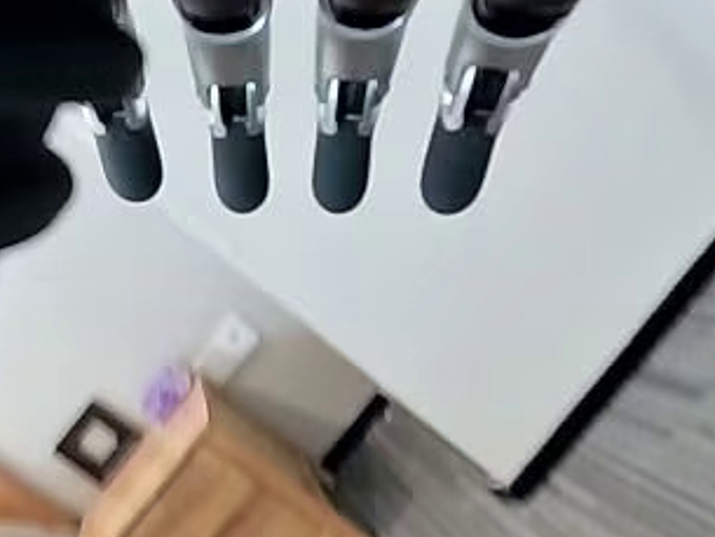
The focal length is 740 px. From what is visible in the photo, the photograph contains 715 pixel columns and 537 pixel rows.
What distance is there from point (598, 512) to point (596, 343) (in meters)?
0.24

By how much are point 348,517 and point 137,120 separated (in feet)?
4.43

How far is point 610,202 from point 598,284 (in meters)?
0.12

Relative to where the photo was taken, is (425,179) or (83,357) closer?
(425,179)

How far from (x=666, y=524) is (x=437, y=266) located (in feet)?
1.36

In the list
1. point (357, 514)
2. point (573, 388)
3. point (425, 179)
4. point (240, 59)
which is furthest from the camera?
point (357, 514)

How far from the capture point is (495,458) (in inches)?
43.99

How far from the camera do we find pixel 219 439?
1187mm

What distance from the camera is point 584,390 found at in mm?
1141

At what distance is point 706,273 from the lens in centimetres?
119.2

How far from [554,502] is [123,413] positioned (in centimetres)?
83.9

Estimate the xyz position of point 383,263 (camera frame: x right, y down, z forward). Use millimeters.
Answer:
(32, -5, 1023)

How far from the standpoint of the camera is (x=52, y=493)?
1.43m

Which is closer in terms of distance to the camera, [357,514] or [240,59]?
[240,59]

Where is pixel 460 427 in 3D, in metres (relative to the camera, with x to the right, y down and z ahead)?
(0.146, 0.231, 1.095)

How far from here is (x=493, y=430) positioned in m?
1.11

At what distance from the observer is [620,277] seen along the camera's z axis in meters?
1.13

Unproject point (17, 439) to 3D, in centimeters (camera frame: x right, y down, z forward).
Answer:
(-69.1, 34.9, 140.4)

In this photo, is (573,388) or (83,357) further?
(83,357)

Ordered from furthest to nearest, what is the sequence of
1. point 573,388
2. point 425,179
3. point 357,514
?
1. point 357,514
2. point 573,388
3. point 425,179

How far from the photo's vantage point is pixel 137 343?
1442 mm

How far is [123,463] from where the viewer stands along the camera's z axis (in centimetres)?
143.3

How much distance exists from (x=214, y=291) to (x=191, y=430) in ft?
1.09
